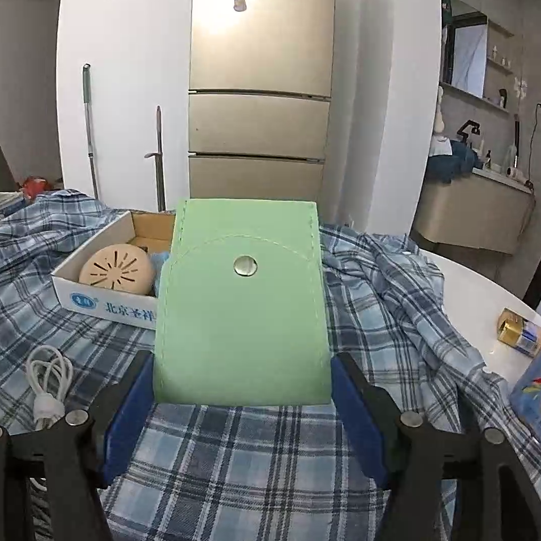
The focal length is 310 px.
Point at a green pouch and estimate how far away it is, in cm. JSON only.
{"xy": [234, 340], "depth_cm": 12.0}
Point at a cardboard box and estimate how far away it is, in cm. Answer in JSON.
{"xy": [147, 231], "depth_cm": 42.6}
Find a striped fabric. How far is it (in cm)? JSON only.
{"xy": [229, 500], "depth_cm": 15.1}
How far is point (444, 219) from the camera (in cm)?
124.2
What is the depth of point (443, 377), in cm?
20.3
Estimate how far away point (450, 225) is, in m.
1.261
